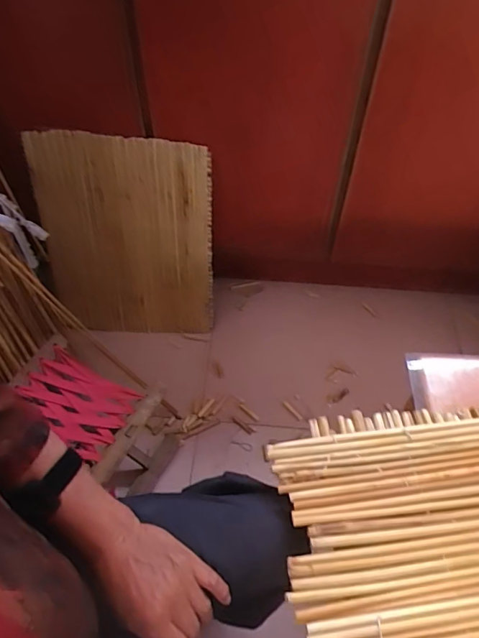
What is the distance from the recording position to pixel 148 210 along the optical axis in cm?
98.1

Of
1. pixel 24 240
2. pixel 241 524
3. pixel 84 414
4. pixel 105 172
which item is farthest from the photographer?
pixel 105 172

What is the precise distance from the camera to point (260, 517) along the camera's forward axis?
1.518ft

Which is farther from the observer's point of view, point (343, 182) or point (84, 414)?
point (343, 182)

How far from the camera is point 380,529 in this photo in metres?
0.44

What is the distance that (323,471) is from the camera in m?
0.47

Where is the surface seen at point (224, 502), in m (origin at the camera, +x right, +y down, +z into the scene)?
(-0.016, 0.195, 0.492)

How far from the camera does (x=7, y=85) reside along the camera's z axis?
1158 millimetres

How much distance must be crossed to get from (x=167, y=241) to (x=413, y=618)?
81.1 cm

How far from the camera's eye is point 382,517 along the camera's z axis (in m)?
0.45

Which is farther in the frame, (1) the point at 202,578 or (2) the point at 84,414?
(2) the point at 84,414

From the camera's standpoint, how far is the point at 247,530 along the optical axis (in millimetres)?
459

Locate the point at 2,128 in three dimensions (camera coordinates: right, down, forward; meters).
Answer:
(-0.456, -0.366, 0.892)

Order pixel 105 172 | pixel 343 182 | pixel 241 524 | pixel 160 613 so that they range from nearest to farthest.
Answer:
pixel 160 613 → pixel 241 524 → pixel 105 172 → pixel 343 182

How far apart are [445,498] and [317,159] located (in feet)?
2.56

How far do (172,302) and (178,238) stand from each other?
158 millimetres

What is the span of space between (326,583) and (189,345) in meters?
0.76

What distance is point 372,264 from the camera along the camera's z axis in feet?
3.72

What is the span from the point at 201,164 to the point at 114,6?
1.052 feet

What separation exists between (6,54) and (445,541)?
1304 millimetres

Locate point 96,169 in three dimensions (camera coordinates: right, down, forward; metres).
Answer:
(-0.289, -0.303, 0.937)

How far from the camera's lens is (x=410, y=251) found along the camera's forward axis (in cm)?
106.7

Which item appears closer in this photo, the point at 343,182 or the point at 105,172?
the point at 105,172
